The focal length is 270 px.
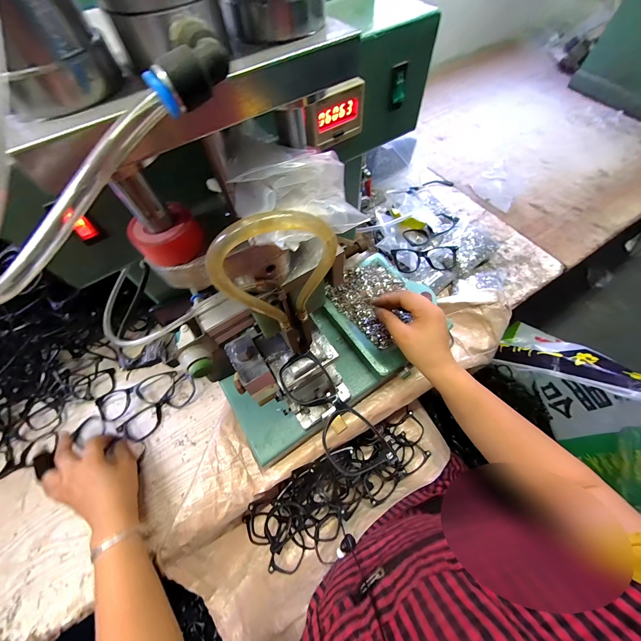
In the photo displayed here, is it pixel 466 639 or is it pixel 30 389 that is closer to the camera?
pixel 466 639

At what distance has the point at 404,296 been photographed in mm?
365

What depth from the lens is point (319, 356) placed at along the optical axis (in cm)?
29.8

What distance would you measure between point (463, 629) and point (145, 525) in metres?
0.417

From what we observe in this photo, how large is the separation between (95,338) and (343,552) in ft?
1.735

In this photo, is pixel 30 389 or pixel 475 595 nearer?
pixel 475 595

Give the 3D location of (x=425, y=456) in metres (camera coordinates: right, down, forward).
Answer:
(0.191, 0.248, 0.498)

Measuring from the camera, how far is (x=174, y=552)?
37.7 cm

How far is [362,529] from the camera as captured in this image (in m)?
0.409

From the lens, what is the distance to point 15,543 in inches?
15.38

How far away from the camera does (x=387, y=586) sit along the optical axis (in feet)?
0.801

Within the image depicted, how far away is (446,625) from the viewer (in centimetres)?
18.5

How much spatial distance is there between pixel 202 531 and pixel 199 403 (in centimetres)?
18.3

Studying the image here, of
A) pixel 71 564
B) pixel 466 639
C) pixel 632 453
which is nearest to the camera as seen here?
pixel 466 639

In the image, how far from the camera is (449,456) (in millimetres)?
516

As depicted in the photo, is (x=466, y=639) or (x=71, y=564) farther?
(x=71, y=564)

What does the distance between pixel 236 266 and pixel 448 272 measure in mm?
495

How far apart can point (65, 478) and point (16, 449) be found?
165 millimetres

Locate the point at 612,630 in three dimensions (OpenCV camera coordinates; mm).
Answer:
(178, 189, 167)

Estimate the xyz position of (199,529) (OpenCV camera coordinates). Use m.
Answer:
(-0.169, 0.291, 0.380)

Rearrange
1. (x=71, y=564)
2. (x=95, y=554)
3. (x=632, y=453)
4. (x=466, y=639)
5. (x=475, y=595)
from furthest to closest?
1. (x=632, y=453)
2. (x=71, y=564)
3. (x=95, y=554)
4. (x=475, y=595)
5. (x=466, y=639)

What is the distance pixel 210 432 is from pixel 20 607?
0.300 meters

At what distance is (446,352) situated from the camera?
0.348m
